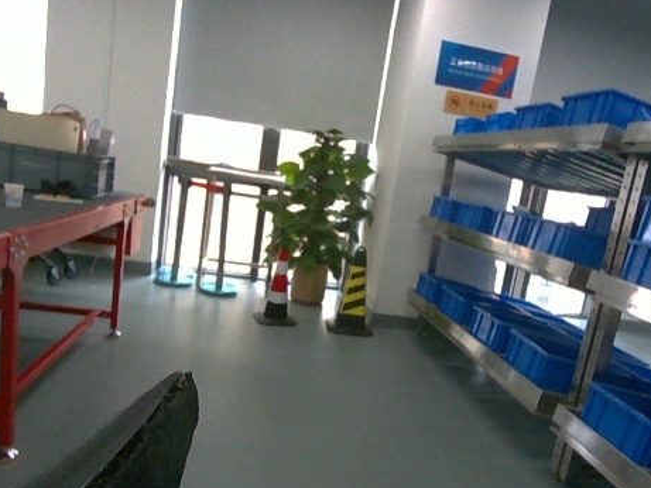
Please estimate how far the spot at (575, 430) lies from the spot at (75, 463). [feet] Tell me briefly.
7.5 ft or so.
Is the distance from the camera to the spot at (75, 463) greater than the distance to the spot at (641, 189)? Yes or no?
No.
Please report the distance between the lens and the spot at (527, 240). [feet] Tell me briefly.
Somewhere near 8.8 ft.
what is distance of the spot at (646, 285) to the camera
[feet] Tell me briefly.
I'd say 6.2 ft.
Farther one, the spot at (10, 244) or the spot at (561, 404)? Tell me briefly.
The farther one is the spot at (561, 404).
